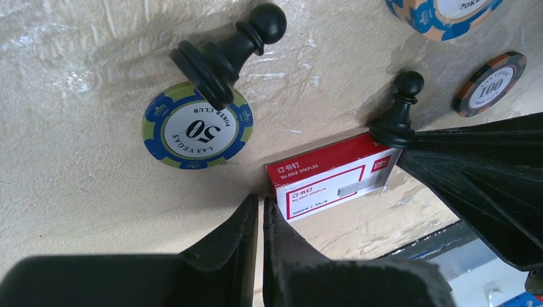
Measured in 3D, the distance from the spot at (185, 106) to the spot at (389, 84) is 3.5in.
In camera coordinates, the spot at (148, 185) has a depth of 4.5in.
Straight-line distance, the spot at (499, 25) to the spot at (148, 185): 6.6in.
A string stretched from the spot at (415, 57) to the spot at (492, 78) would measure 2.4in.
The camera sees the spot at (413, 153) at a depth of 5.3in.
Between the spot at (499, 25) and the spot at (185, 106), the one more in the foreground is the spot at (185, 106).
